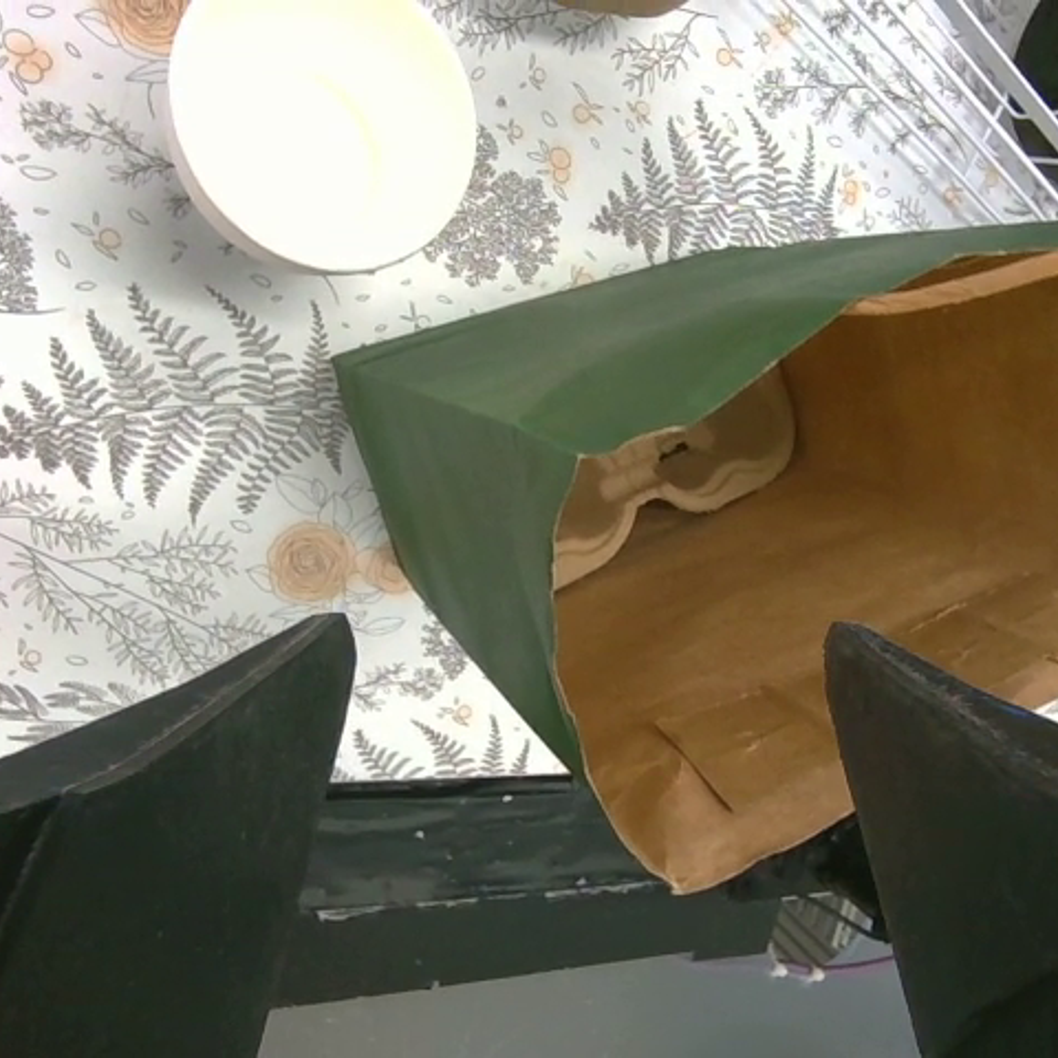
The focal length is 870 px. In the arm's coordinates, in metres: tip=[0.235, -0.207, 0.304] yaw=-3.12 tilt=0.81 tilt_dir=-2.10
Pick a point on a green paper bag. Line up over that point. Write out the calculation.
Green paper bag: at (1010, 490)
Going straight down, the gripper lands at: (294, 459)
Offset right in the image ≈ 0.232 m
Offset up in the image ≈ -0.004 m
Image right, in the arm's axes = (cos(yaw), sin(yaw)) = (cos(-3.12), sin(-3.12)) = (-1.000, -0.022)
Image up, in the arm's axes = (-sin(yaw), cos(yaw)) = (0.022, -1.000)
Move = offset right × image right + offset up × image up = 0.232 × (-1.000, -0.022) + (-0.004) × (0.022, -1.000) = (-0.232, -0.001) m
Goal = tip + move = (0.235, -0.207) + (-0.232, -0.001) = (0.003, -0.208) m
Length of the move = √((-0.232)² + (-0.001)²) = 0.232 m
Lined up to begin with (within 0.02 m)? 0.232 ≥ 0.02, so no
